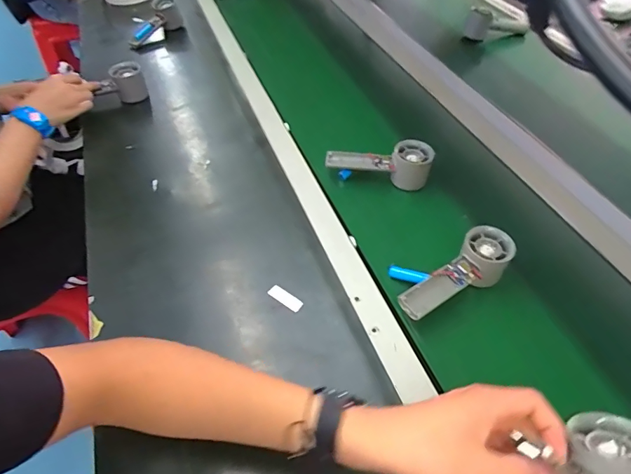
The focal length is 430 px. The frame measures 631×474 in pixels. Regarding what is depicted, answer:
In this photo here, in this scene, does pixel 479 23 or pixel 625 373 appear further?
pixel 479 23

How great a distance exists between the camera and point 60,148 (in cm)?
82.1

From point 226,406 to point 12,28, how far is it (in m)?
1.976

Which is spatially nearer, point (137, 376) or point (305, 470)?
point (137, 376)

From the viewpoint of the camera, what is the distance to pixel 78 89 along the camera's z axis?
2.460 feet

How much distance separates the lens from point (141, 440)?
0.413 m

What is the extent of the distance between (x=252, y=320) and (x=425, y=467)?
0.259 meters

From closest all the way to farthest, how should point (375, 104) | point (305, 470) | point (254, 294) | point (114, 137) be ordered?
point (305, 470)
point (254, 294)
point (114, 137)
point (375, 104)

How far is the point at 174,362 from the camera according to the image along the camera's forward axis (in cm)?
37.8

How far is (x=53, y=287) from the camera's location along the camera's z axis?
0.829 m

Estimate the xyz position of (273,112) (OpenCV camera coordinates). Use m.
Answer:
(-0.078, -0.228, 0.787)

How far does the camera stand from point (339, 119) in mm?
1869

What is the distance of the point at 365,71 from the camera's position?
67.66 inches

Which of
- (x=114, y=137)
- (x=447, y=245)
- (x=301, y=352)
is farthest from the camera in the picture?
(x=114, y=137)

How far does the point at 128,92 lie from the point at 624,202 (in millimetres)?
1037

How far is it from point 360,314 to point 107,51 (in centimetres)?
88.2

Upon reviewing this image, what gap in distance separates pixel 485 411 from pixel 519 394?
36 mm

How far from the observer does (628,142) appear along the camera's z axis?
0.910 m

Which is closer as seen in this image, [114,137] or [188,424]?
[188,424]

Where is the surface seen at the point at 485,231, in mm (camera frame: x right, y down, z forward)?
(211, -7, 532)

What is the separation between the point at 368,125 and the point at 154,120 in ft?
4.141

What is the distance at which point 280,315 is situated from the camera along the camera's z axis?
1.677 feet

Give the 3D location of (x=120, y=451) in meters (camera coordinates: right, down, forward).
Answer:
(-0.185, 0.204, 0.406)
